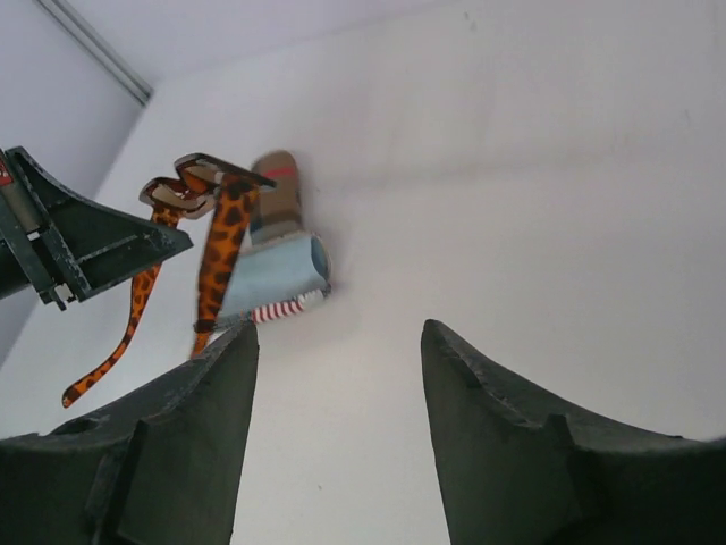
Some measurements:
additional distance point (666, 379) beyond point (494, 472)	10 inches
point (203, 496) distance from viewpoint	3 inches
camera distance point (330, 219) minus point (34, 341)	-5 inches
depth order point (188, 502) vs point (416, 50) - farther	point (416, 50)
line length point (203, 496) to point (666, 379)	14 inches
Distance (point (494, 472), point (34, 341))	31 inches
